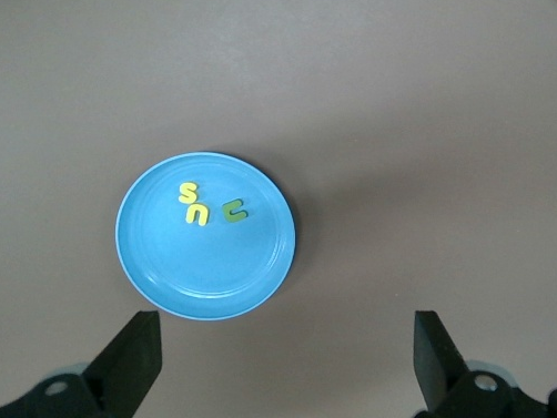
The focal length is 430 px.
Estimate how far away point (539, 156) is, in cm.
51.0
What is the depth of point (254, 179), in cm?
48.4
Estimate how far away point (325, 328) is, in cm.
53.2
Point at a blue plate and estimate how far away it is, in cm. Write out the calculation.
Position in the image: (205, 232)
Edges: (115, 236), (294, 236)
Apparent size = 294 − 115 = 179 px
Actual size ≈ 19.8 cm
Depth = focal length × actual size / apparent size = 430 × 19.8 / 179 = 47.6 cm
